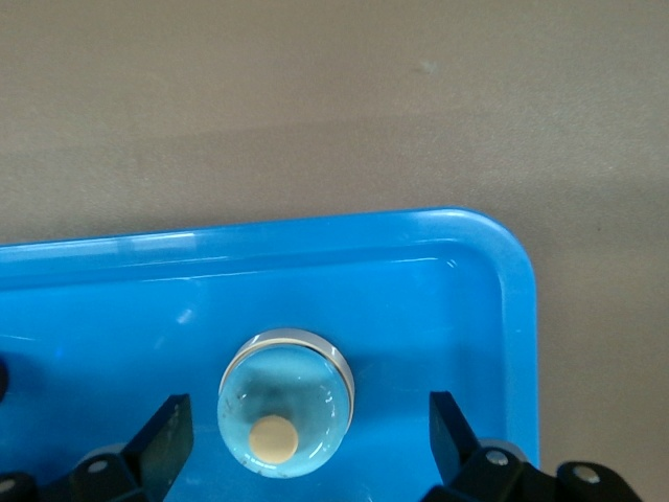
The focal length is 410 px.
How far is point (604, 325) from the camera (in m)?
0.192
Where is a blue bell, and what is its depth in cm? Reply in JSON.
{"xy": [284, 402], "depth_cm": 16.5}
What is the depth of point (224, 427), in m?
0.170
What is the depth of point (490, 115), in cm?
18.2
